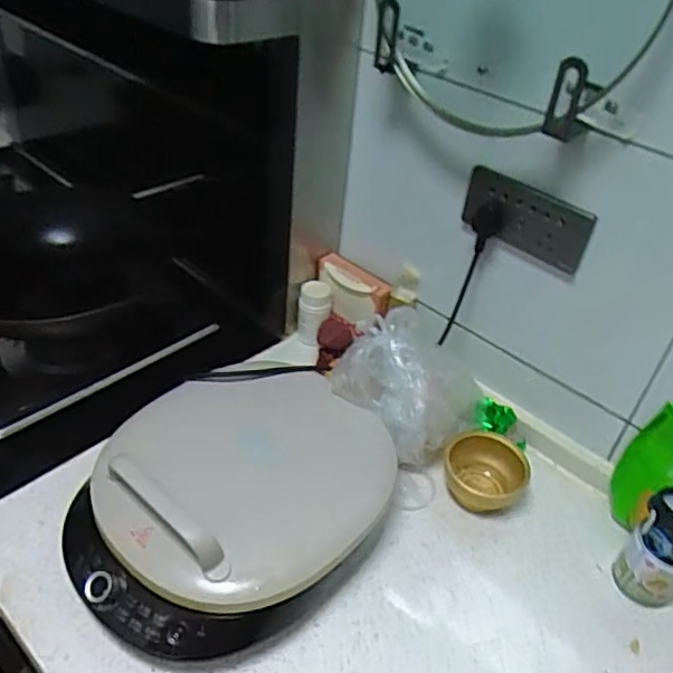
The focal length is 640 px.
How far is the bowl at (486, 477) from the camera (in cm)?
78.8
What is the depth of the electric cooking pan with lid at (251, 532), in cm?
68.6
